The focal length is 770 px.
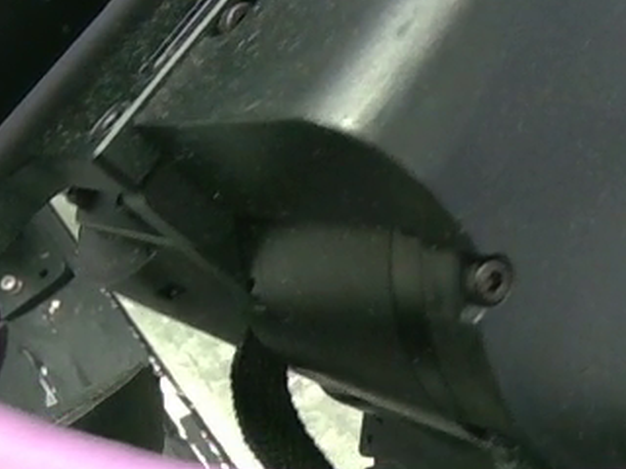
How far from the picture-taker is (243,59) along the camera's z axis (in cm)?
8.8

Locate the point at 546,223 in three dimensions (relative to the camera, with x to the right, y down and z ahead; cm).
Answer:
(2.3, -0.1, 7.4)

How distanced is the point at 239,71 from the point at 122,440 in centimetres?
7.1

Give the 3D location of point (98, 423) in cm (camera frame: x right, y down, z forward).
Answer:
(-3.3, 2.9, 12.1)

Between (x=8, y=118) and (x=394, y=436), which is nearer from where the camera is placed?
(x=8, y=118)

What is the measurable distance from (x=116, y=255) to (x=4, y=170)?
2.6 centimetres

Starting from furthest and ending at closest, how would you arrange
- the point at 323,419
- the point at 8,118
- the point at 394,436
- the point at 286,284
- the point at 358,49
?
the point at 323,419
the point at 394,436
the point at 8,118
the point at 286,284
the point at 358,49

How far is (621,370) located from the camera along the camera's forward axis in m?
0.086

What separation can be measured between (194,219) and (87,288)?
1.435 feet

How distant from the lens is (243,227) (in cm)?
10.4

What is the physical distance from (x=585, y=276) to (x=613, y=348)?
0.037 feet

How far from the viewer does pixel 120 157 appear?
0.323 feet

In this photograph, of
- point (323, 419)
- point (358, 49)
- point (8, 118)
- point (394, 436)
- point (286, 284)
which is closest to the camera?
point (358, 49)

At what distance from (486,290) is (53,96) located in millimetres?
79

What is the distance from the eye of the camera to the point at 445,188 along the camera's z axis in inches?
2.62

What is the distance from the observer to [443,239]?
7.2cm

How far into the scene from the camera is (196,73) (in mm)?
95

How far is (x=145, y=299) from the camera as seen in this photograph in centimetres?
14.4

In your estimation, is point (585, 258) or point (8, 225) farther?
point (8, 225)

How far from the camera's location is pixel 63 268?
525 mm

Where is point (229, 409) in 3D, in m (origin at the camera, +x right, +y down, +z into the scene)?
(-0.048, 0.103, 0.454)

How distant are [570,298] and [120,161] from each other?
2.22 inches

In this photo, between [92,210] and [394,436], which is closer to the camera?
[92,210]
